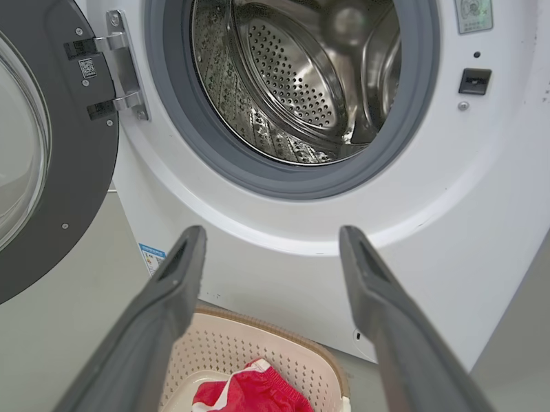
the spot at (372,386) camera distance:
559 mm
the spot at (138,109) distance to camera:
486 mm
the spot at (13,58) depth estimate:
345 mm
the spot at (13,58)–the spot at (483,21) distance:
447 mm
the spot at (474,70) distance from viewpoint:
302 mm
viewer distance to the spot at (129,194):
583 mm
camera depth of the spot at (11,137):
365 mm
